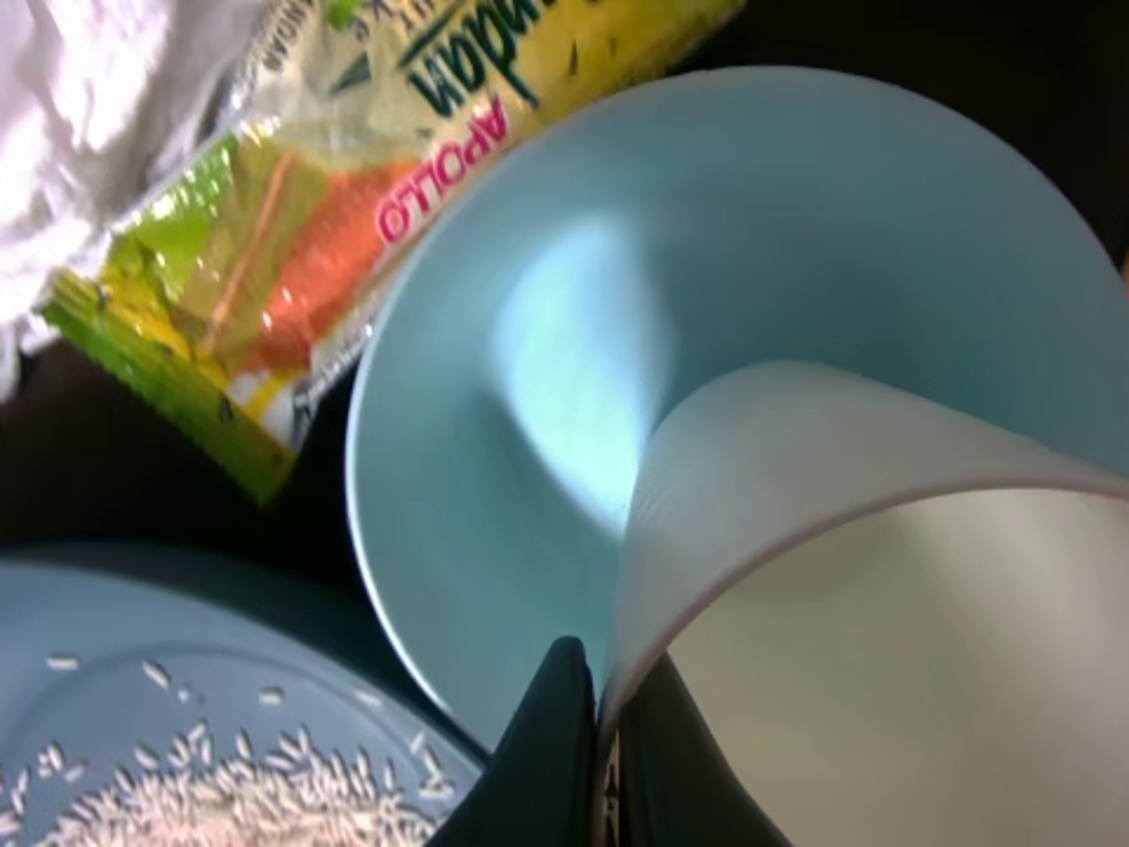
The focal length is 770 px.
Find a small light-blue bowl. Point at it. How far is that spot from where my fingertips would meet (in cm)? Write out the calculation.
Where the fingertips would meet: at (588, 700), depth ≈ 9.5 cm
Small light-blue bowl: at (767, 212), depth ≈ 12.0 cm
Forward = object depth - fingertip depth = 12.0 - 9.5 = 2.5 cm
Right of the fingertips ≈ 2.8 cm
Down from the fingertips ≈ -6.7 cm
Straight-line distance = sqrt(forward^2 + right^2 + down^2) = sqrt(2.5^2 + 2.8^2 + (-6.7)^2) = 7.7 cm
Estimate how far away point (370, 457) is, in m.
0.118
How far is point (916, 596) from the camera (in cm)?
13.1
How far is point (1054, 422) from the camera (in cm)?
11.5
